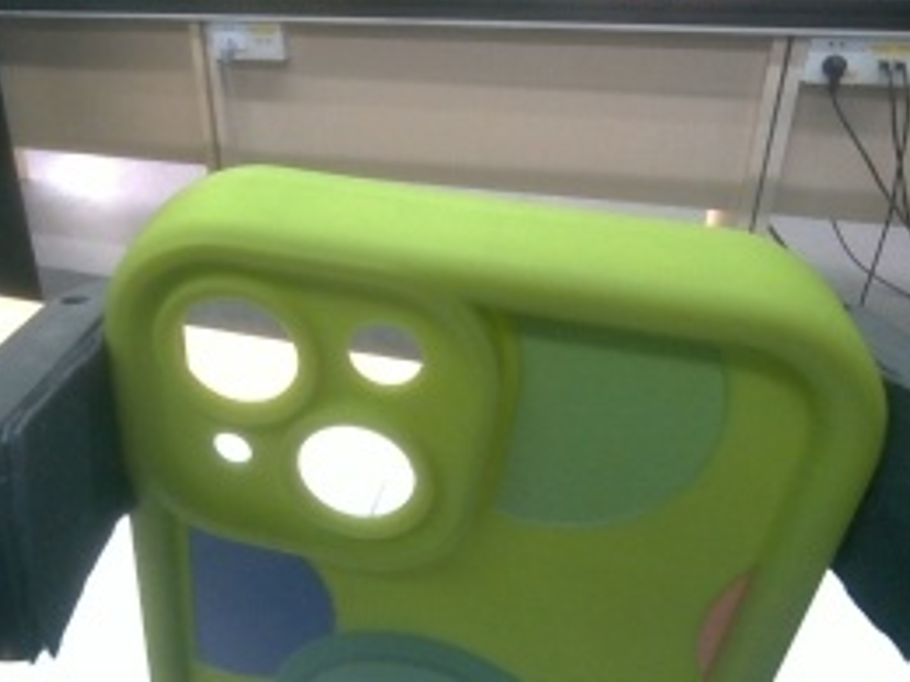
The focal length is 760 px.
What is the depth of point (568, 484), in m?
0.078
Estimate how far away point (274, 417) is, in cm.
8.1
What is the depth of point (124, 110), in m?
1.857
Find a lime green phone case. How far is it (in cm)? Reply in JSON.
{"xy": [523, 473], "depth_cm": 7.9}
